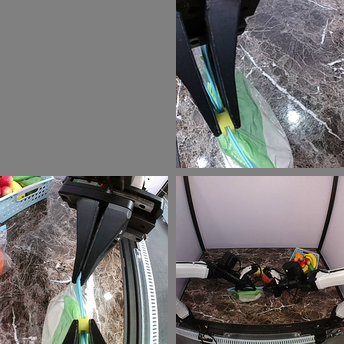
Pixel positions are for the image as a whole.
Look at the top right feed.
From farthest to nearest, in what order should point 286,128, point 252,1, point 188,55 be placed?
point 286,128, point 252,1, point 188,55

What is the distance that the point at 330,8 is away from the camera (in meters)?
0.380

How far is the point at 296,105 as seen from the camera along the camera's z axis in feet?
0.847

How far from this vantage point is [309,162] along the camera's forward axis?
20.5 cm

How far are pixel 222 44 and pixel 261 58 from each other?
0.250 meters

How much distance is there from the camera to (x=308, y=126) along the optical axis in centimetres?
23.4

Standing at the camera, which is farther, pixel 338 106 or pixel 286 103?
pixel 286 103

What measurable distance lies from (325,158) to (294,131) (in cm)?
5.7

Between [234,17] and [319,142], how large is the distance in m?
0.193

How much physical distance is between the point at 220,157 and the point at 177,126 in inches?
4.55

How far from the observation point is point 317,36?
1.094 feet

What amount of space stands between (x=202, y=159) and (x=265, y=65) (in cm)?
19.5

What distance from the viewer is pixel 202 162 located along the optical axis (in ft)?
0.802

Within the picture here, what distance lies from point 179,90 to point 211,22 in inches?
12.30

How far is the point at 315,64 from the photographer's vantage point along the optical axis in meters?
0.293

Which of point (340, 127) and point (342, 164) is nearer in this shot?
point (342, 164)

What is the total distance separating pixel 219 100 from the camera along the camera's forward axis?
10.4 centimetres

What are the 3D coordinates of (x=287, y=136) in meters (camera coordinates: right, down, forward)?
(0.038, 0.073, 0.234)

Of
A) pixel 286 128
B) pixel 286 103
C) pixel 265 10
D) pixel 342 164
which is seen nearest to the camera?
pixel 342 164

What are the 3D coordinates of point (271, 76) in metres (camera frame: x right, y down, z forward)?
(0.020, -0.013, 0.305)

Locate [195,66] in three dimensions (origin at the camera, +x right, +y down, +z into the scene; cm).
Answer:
(-3.4, -0.9, 8.7)

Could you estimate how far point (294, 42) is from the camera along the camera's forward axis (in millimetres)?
339
